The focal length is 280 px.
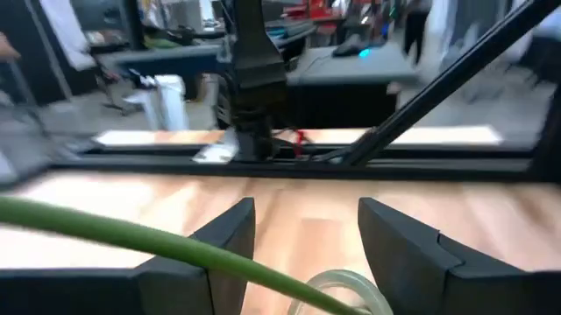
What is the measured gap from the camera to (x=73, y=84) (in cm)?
384.0

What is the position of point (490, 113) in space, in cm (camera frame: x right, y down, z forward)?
(196.7, -44.5, 266.6)

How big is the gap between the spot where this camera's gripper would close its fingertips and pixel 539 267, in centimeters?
23.7

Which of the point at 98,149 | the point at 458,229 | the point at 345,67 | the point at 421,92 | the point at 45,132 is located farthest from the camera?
the point at 45,132

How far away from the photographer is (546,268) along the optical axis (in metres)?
0.22

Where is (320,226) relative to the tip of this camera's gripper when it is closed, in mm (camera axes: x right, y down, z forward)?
(29, 50, 186)

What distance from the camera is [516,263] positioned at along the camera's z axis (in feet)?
0.75

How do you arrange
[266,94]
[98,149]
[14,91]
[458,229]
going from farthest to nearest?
[14,91] > [98,149] > [266,94] > [458,229]

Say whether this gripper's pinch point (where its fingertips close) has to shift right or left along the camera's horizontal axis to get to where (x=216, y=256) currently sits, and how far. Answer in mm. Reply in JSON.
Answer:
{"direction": "left", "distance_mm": 25}

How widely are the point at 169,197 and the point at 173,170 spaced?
0.216 feet

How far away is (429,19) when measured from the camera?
3.24 metres

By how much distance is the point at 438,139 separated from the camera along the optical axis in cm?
43.6

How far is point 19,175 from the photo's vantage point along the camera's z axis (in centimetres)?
44.4

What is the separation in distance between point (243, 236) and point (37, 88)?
4.47m

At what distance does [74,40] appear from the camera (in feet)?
11.43

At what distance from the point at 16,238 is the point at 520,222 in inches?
21.14

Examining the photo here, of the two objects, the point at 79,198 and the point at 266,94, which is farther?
the point at 79,198

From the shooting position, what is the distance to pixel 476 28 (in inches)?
110.58

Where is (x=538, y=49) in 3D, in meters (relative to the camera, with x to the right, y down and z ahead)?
(2.722, -1.181, 2.996)

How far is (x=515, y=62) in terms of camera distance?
131.35 inches

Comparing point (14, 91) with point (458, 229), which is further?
point (14, 91)

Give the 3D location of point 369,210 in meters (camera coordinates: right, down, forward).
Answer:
(0.029, 0.017, 0.095)

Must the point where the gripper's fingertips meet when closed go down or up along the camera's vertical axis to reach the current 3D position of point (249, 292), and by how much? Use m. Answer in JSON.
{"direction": "down", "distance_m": 0.089}

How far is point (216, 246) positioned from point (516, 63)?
4.46 m

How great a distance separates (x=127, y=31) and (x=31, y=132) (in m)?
3.60

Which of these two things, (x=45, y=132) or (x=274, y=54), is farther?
(x=45, y=132)

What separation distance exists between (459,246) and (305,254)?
206 millimetres
